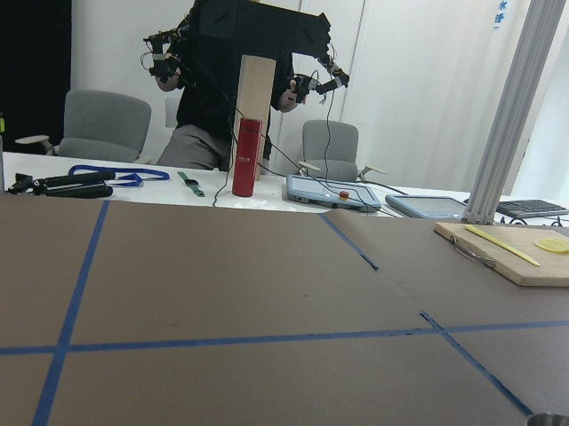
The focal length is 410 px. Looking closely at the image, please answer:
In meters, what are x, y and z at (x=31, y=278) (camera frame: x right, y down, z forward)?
(-0.282, 0.070, 0.459)

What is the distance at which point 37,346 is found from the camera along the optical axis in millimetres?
360

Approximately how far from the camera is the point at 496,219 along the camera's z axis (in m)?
1.435

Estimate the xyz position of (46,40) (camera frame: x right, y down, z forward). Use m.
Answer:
(-1.176, -0.865, 2.029)

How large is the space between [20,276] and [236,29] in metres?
1.008

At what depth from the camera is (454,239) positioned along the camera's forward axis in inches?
31.01

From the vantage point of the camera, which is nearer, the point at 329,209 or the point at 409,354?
the point at 409,354

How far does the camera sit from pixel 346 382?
14.92 inches

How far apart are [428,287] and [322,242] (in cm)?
18.4

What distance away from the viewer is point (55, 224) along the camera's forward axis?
1.961ft

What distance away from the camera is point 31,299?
0.421 meters

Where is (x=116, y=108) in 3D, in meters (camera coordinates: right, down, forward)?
(-0.838, -0.530, 2.048)

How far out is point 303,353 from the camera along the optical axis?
16.13 inches

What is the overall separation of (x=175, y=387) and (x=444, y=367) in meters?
0.266

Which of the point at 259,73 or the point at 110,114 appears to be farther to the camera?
the point at 110,114

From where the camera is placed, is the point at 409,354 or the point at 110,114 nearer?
the point at 409,354

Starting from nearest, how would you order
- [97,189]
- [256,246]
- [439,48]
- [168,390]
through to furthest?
[168,390]
[256,246]
[97,189]
[439,48]

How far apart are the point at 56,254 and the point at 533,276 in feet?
2.284

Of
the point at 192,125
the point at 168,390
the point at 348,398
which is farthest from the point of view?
the point at 192,125

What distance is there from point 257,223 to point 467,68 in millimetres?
2701

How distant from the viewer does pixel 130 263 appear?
527mm

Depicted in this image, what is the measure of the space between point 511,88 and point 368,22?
2.050 m

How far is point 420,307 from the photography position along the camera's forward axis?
0.537 metres
